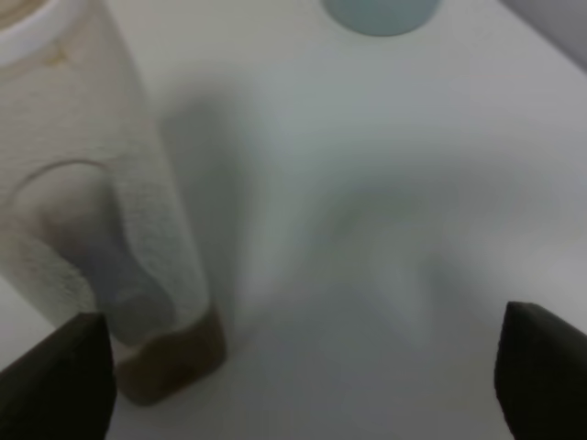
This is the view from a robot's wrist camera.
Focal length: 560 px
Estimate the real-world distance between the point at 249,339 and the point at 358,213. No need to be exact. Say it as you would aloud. eight centimetres
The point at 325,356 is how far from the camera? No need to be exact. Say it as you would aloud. twenty-two centimetres
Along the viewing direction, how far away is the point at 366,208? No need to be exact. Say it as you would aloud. twenty-six centimetres
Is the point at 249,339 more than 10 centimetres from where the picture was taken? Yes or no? yes
